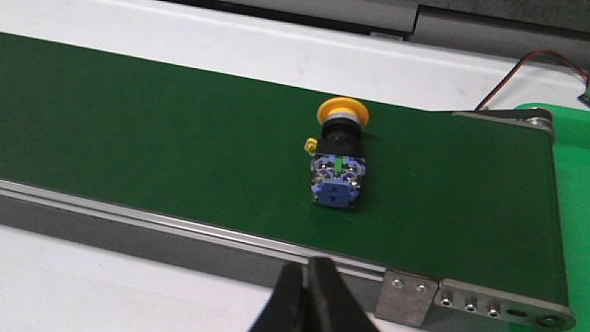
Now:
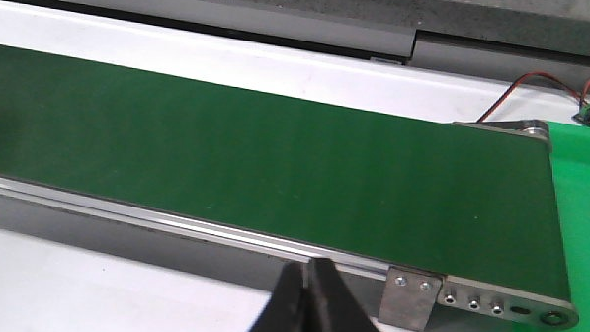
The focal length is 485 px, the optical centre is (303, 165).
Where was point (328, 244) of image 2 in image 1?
[324, 247]
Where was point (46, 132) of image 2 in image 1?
[35, 127]
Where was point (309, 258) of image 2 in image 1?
[308, 259]
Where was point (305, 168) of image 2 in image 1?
[302, 164]
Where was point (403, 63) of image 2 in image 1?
[405, 38]
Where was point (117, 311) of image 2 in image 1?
[114, 308]
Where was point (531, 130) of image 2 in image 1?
[534, 121]
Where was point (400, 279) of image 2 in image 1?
[397, 281]
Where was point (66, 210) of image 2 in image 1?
[59, 210]
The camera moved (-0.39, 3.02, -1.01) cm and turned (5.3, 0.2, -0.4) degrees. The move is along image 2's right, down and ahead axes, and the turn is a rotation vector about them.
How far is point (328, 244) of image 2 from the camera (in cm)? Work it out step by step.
Same point in image 1: (324, 247)
Lens distortion: small
Corrected for the turn = (324, 247) rotated by (-5.3, -0.2, 0.4) degrees = (322, 294)
Disparity in y = 294 − 244 = 50 px
Pixels from centre = 294 − 165 = 129 px
Depth = (focal length × move down − pixels from centre × move ahead) ÷ disparity = (485 × 3.02 − 129 × (-1.01)) ÷ 50 = (1464.7 − (-130.29)) ÷ 50 = 1594.99 ÷ 50 = 31.9 cm
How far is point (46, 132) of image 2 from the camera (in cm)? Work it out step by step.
Same point in image 1: (35, 127)
Lens distortion: small
Corrected for the turn = (35, 127) rotated by (-5.3, -0.2, 0.4) degrees = (34, 170)
Disparity in y = 170 − 132 = 38 px
Pixels from centre = 170 − 165 = 5 px
Depth = (focal length × move down − pixels from centre × move ahead) ÷ disparity = (485 × 3.02 − 5 × (-1.01)) ÷ 38 = (1464.7 − (-5.05)) ÷ 38 = 1469.75 ÷ 38 = 38.7 cm
